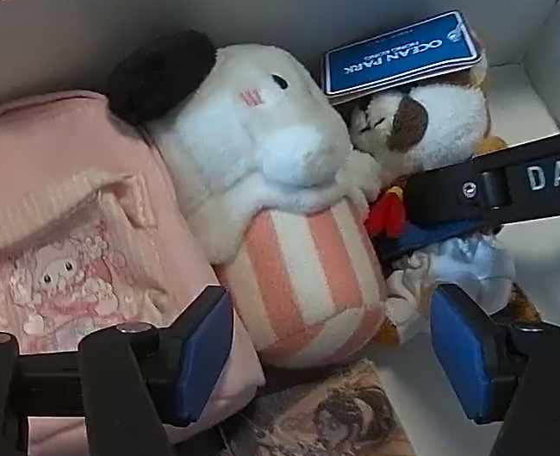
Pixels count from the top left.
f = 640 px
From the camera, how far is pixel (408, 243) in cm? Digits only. 20.5
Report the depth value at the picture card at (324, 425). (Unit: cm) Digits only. 19.5
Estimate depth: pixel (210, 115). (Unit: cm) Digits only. 18.6
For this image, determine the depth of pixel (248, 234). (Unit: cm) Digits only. 18.6
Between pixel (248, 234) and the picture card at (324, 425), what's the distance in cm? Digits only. 6.5
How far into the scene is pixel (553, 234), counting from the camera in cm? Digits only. 25.8
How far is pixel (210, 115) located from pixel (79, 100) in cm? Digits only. 4.6
